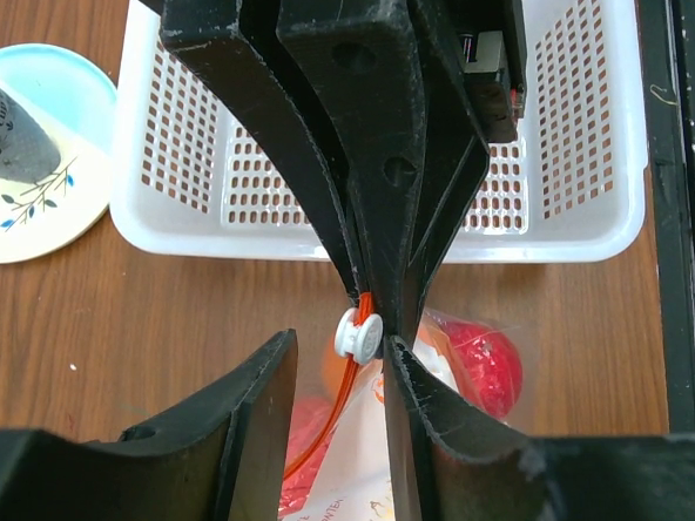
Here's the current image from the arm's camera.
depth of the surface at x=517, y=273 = 0.38 m
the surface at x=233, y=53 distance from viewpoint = 0.09 m
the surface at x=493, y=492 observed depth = 0.04 m
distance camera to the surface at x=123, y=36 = 0.45 m
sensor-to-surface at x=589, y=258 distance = 0.28 m
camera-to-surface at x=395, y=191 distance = 0.11 m
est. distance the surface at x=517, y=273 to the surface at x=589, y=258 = 0.10 m
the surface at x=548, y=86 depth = 0.38 m
